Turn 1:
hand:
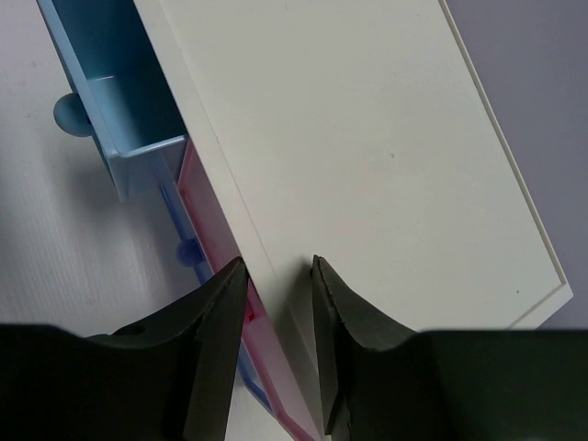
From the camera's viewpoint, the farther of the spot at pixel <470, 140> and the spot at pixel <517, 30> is the spot at pixel <517, 30>.
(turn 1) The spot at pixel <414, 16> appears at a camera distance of 19.4 centimetres.
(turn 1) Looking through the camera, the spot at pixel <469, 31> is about 40.4 centimetres away.
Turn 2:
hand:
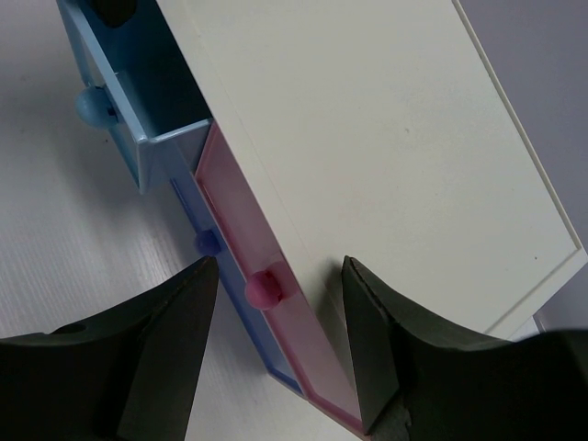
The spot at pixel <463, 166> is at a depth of 18.8 centimetres.
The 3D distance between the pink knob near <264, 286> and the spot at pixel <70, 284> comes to 16.3 centimetres.
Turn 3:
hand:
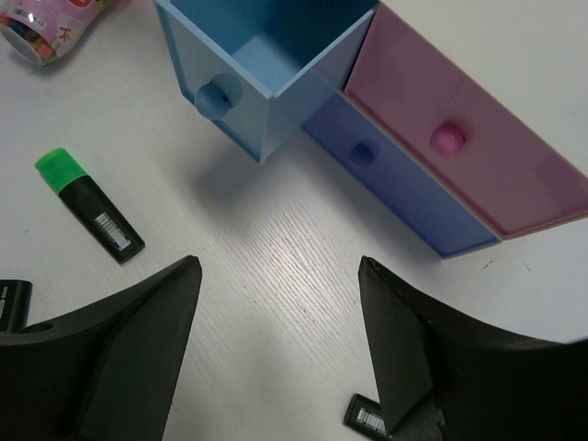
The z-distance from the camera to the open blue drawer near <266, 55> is 24.7 centimetres.
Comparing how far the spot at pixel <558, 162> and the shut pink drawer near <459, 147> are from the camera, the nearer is the spot at pixel <558, 162>.
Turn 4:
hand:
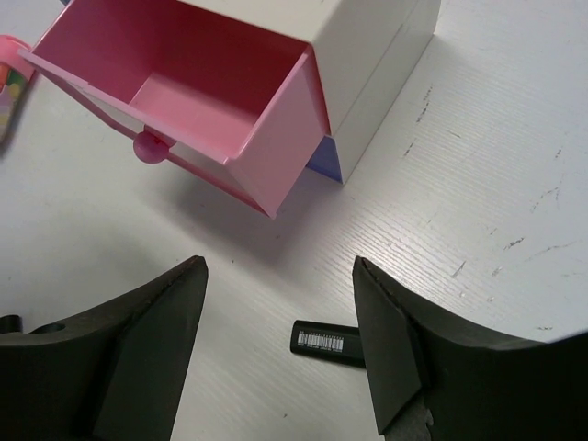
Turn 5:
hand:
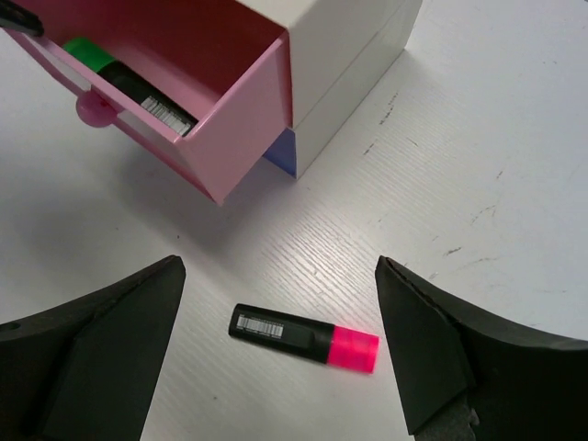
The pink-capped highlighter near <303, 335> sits 24.9 centimetres from the camera.
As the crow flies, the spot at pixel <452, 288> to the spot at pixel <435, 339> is 20.0 centimetres.
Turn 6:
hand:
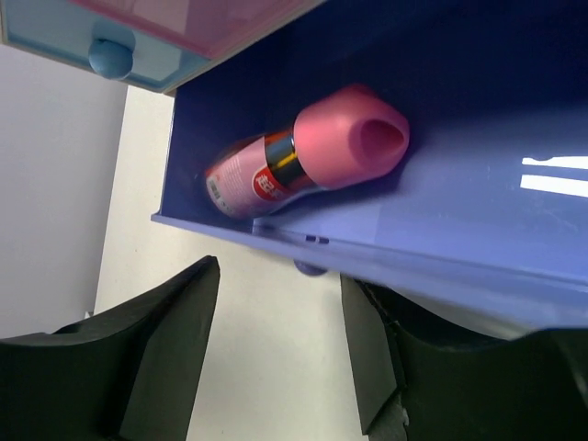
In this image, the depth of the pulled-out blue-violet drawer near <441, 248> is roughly 15.6 centimetres.
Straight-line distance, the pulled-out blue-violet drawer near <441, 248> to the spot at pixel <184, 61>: 15.1 centimetres.
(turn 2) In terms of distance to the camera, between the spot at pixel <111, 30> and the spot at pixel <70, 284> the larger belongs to the spot at pixel <70, 284>.
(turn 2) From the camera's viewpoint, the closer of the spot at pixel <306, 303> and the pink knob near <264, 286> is the spot at pixel <306, 303>.
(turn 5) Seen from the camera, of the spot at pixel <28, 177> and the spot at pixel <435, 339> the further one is the spot at pixel <28, 177>.
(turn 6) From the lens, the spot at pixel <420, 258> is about 16.2 centimetres away.
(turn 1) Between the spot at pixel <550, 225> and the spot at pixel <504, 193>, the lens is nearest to the spot at pixel <504, 193>.
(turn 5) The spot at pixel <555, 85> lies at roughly 31.8 centimetres from the camera.
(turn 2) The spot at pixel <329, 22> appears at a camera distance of 17.1 centimetres.
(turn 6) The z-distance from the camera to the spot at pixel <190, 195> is 23.5 centimetres.
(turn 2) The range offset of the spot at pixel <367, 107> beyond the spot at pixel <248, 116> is 2.6 centimetres.
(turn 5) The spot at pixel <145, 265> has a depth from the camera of 28.1 centimetres.
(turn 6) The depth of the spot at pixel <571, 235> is 11.9 centimetres.
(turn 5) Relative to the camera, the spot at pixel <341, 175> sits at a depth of 29.9 centimetres.
